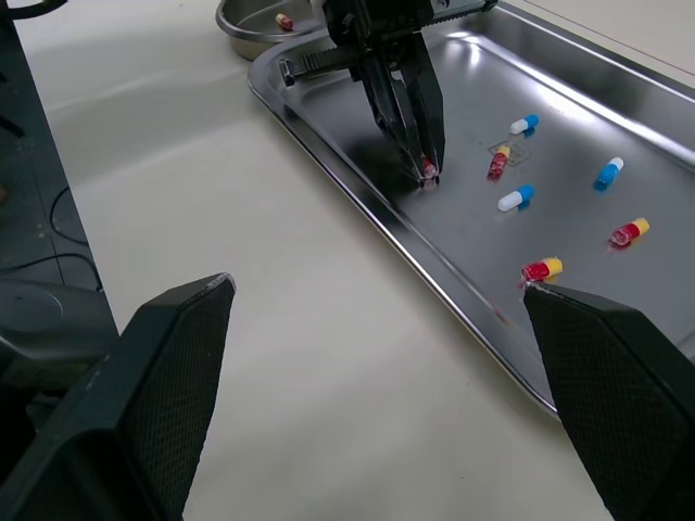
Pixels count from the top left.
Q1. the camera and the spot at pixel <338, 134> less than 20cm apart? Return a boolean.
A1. false

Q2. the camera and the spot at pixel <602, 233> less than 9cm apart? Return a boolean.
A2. false

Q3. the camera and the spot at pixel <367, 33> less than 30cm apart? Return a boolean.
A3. true

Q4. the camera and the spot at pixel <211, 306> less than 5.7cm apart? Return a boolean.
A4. false

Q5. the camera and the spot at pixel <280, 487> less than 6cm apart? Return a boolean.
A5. false

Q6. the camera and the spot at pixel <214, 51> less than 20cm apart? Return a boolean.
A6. false

